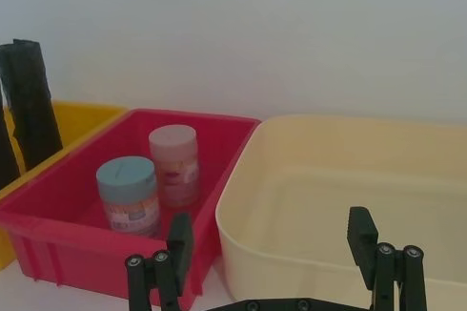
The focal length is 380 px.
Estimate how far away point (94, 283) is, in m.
0.305
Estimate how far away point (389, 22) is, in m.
0.441
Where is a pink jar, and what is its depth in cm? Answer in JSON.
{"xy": [172, 143], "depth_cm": 37.1}
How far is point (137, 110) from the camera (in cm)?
48.1
